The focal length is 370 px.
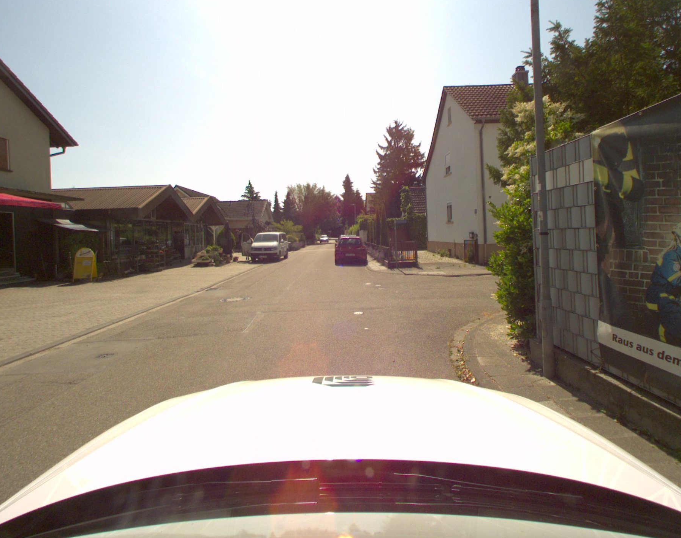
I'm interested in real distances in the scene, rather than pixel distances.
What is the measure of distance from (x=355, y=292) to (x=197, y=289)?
5772 millimetres

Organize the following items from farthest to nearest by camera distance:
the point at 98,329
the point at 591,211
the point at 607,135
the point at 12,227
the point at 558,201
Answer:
the point at 12,227 → the point at 98,329 → the point at 558,201 → the point at 591,211 → the point at 607,135

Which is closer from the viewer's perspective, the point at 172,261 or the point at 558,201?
the point at 558,201

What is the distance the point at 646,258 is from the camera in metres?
2.69

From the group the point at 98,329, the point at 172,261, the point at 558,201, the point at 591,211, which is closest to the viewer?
the point at 591,211

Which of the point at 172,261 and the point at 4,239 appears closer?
the point at 4,239

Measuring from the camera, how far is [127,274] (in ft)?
58.6

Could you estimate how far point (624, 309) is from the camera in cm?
290

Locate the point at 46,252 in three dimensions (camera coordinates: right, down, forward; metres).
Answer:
(-12.99, -0.73, 16.15)

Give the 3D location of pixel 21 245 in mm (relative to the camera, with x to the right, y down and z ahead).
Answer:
(-12909, -971, 14748)

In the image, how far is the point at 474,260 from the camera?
56.7 ft

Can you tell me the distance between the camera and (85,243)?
1631cm

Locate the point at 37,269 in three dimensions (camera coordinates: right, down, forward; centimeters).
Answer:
(-1288, -1, 1562)

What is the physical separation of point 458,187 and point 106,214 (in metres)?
17.6

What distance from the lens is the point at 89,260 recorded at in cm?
1493

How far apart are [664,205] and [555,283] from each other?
1472 millimetres

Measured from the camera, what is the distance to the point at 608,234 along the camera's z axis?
3.02 m

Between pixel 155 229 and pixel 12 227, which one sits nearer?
pixel 12 227

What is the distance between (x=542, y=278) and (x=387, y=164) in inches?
2098

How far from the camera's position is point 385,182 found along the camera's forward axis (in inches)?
2252

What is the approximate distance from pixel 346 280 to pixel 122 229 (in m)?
17.5

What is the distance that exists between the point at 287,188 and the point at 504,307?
67126mm

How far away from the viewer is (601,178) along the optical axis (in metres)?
3.05
